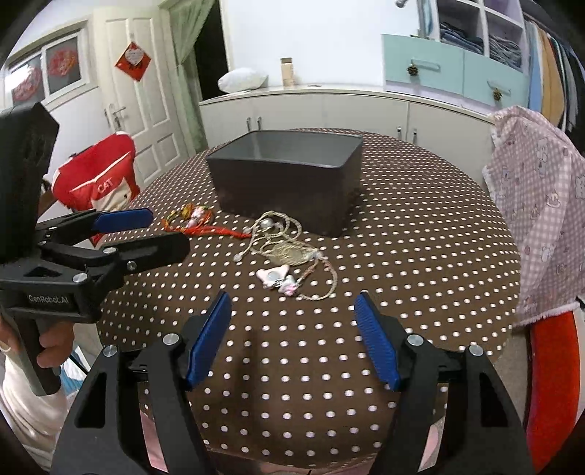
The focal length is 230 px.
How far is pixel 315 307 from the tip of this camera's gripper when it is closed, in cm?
2.9

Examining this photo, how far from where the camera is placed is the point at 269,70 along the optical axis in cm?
125.6

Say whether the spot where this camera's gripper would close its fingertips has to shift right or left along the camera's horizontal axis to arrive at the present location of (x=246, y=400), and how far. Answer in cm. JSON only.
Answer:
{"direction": "left", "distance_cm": 2.8}

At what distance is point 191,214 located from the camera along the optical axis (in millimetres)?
244

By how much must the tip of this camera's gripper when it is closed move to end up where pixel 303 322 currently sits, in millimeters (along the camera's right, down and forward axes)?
(7, 19, 14)

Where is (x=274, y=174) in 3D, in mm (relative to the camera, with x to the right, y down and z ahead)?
(-15, -54, 184)

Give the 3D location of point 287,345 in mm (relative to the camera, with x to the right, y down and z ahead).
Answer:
(-2, 68, 132)

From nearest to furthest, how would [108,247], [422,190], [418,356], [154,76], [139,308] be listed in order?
[418,356] < [108,247] < [139,308] < [422,190] < [154,76]

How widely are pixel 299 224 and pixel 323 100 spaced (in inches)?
35.42

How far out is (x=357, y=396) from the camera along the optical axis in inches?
3.99

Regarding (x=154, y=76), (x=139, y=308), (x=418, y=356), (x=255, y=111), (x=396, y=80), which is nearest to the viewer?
(x=418, y=356)

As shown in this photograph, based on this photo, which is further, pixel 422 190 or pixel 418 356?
pixel 422 190

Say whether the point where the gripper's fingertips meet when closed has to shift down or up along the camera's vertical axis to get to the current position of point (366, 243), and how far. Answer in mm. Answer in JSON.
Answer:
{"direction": "up", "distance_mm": 32}

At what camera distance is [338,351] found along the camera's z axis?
125mm

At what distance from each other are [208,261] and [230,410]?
12.8 centimetres

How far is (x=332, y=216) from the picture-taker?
187 millimetres

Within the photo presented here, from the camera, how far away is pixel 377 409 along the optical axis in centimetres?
9.3

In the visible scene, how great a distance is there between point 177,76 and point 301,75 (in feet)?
4.580

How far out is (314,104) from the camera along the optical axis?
89.4cm

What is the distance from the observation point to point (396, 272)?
0.164 meters

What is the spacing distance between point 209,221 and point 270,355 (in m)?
0.164

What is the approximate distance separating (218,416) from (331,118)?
105.8cm

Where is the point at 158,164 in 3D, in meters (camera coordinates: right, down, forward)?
(-1.237, -0.690, 1.756)

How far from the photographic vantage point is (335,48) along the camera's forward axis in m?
0.996

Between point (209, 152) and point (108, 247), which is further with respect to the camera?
point (209, 152)

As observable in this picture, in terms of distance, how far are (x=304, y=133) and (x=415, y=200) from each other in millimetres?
151

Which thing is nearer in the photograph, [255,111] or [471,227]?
[471,227]
